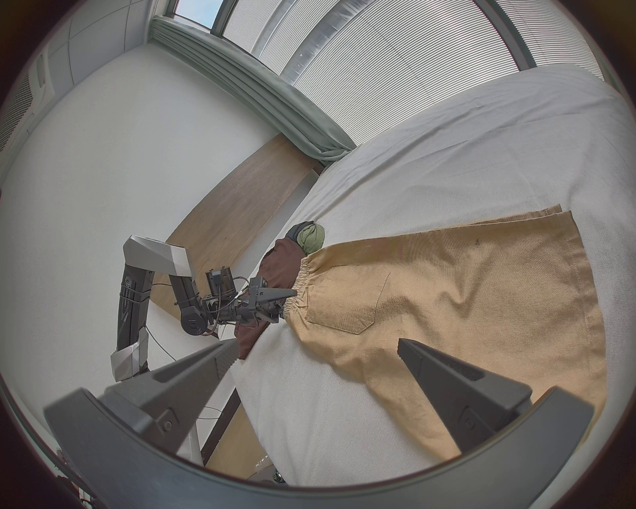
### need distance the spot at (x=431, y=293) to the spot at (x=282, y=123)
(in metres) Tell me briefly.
approx 1.428 m

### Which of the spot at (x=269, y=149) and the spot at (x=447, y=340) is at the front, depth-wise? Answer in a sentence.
The spot at (x=447, y=340) sits closer.

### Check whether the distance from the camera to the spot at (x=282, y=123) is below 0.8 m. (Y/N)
N

